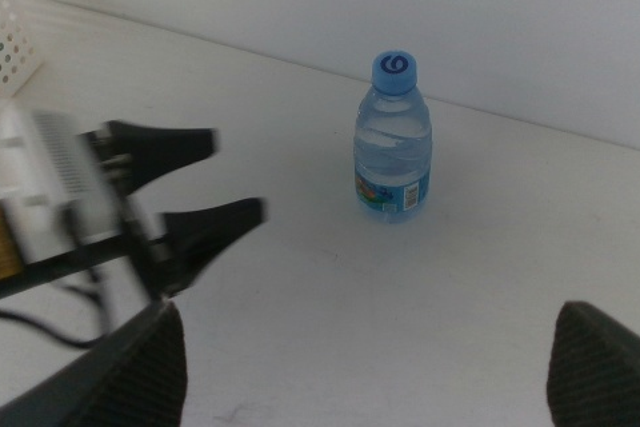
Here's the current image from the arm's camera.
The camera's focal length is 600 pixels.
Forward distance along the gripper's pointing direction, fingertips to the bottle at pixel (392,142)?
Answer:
Around 33.0 cm
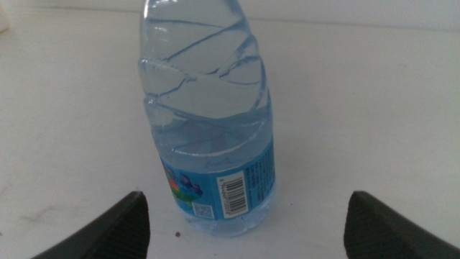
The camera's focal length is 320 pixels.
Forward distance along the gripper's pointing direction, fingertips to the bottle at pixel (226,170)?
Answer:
Around 4.4 cm
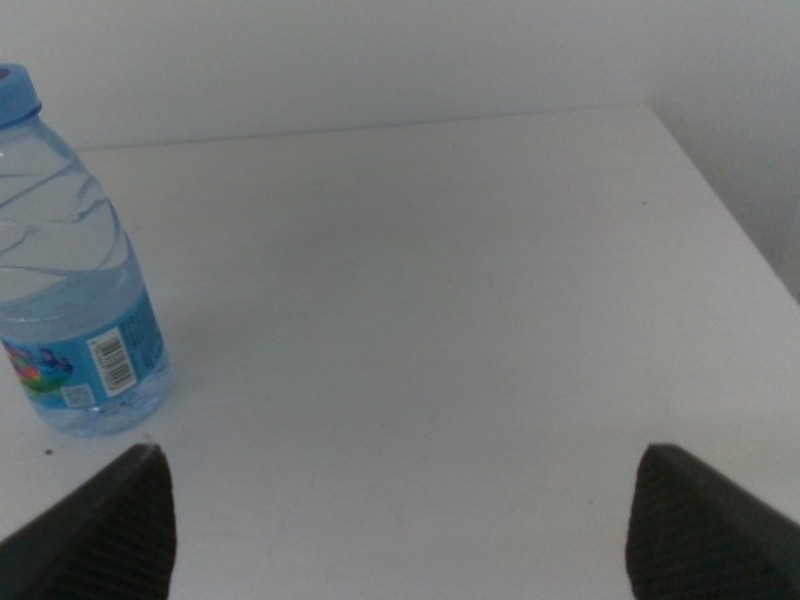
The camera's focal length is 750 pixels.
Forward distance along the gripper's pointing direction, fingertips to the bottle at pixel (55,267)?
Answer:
Around 18.9 cm
